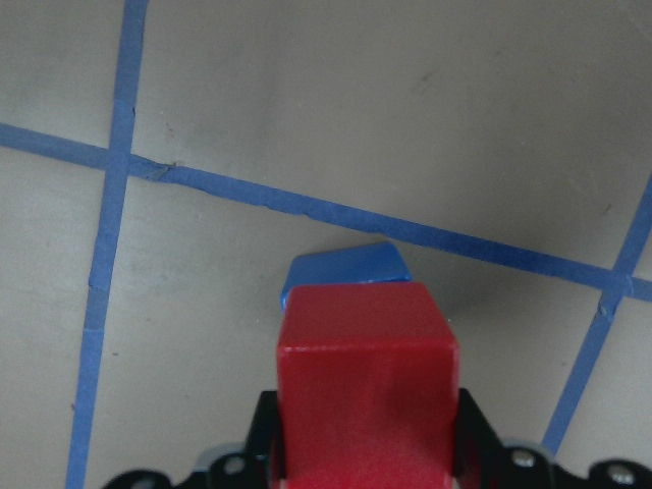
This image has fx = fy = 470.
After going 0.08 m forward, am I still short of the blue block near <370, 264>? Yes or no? no
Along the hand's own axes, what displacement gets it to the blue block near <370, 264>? 0.005 m right, 0.045 m up and 0.040 m forward
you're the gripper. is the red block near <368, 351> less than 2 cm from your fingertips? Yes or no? no
